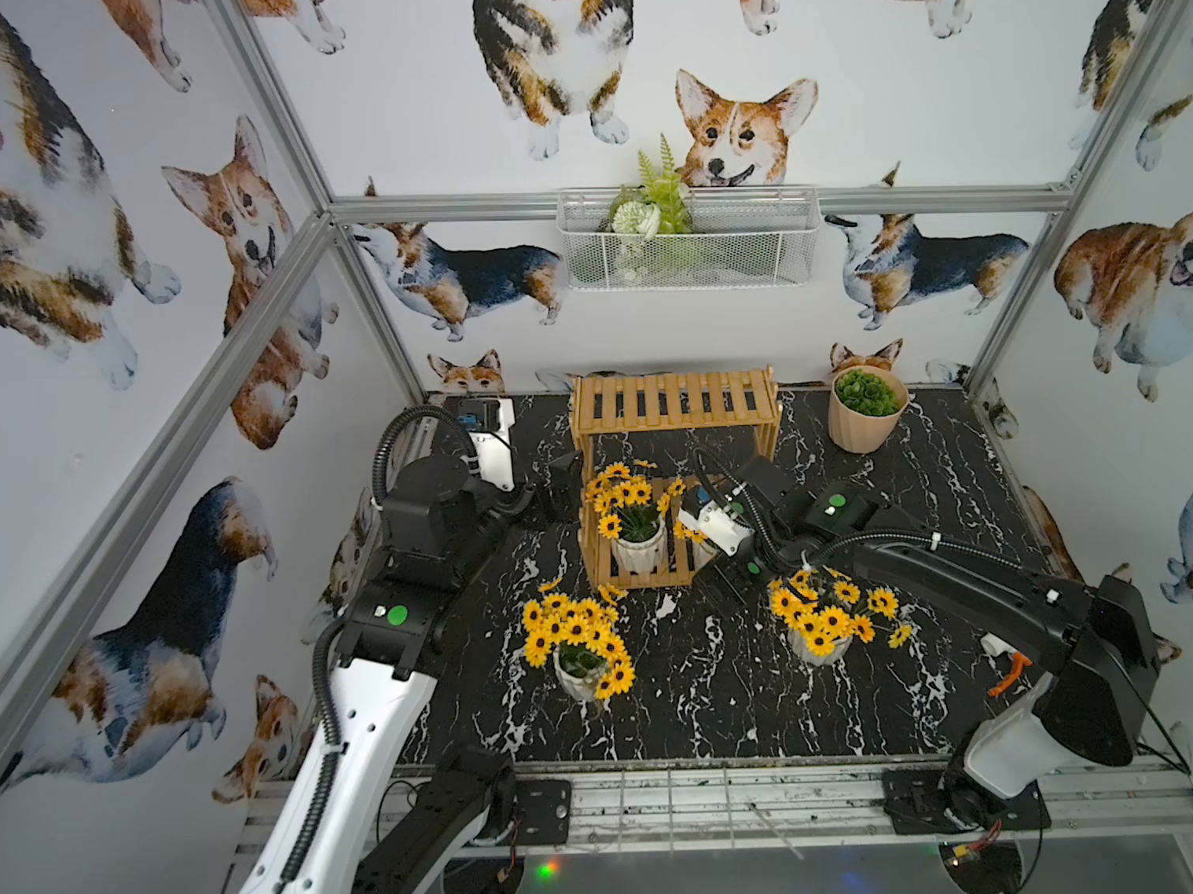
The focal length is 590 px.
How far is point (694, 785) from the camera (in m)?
0.785
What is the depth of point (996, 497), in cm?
106.7
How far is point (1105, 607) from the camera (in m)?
0.453
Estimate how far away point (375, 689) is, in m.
0.435
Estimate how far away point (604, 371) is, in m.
1.232
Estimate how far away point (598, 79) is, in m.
0.817
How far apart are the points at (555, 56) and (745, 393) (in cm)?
53.3
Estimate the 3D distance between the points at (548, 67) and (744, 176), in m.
0.326
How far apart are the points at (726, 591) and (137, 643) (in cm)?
61.5
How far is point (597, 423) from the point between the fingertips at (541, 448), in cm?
14.9
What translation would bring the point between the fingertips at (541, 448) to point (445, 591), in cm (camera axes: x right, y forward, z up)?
-4.1, -18.1, -12.0
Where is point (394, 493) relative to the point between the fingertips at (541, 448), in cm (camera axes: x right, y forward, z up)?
-6.9, -21.2, -3.5
